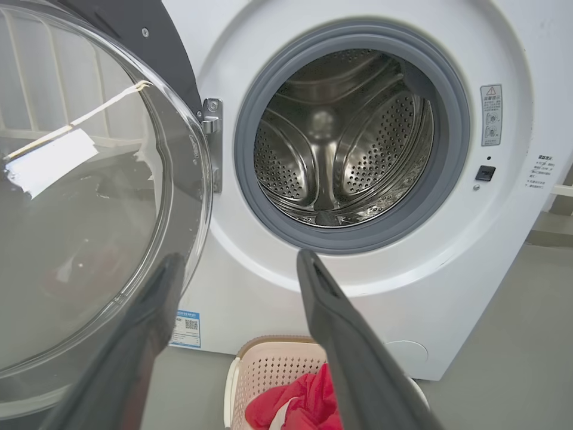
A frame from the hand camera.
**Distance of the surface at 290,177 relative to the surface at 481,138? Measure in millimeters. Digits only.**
427

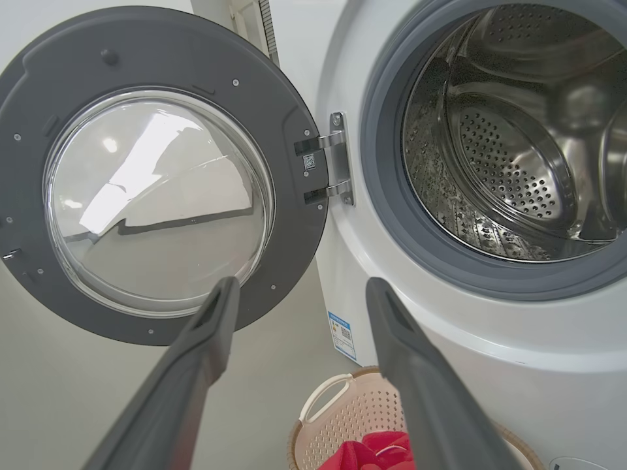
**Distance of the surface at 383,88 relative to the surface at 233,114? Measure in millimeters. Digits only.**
179

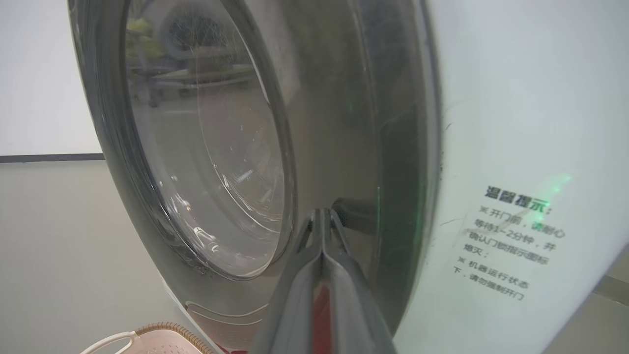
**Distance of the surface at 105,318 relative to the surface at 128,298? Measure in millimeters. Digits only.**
60

